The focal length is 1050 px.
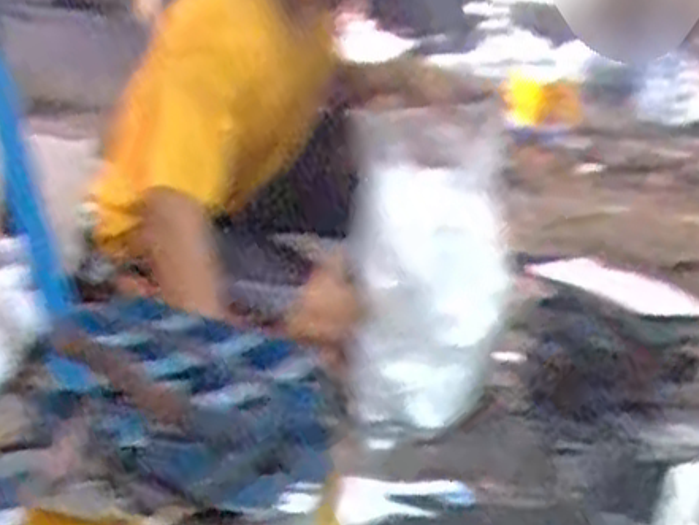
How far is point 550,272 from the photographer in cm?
153.5

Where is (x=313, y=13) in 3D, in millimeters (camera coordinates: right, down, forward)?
(-49, -335, 1414)

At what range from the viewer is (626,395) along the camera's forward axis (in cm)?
156.5

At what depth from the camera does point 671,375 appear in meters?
1.577

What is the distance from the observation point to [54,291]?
59.69 inches

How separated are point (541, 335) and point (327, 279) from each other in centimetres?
39.6

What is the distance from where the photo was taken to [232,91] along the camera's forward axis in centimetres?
147.2

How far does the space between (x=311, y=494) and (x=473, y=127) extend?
68.1cm

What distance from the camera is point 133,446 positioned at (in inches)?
35.11

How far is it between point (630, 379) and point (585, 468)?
0.161m

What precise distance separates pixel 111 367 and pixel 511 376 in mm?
953

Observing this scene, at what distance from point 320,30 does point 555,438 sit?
0.674 meters

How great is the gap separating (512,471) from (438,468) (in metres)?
0.104

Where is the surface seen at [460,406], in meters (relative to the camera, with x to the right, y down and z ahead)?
(0.165, 0.214, 1.554)

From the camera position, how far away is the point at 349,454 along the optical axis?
150.0 cm

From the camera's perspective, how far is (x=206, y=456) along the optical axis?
830 millimetres

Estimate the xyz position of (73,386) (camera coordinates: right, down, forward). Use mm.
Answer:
(-253, 113, 958)

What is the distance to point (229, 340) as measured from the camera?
0.962 metres

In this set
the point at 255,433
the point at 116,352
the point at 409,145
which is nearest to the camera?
the point at 255,433

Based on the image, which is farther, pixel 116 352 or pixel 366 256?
pixel 366 256

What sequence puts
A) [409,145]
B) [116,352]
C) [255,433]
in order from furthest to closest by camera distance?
[409,145], [116,352], [255,433]

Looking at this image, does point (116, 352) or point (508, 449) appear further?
point (508, 449)

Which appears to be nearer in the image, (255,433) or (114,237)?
(255,433)
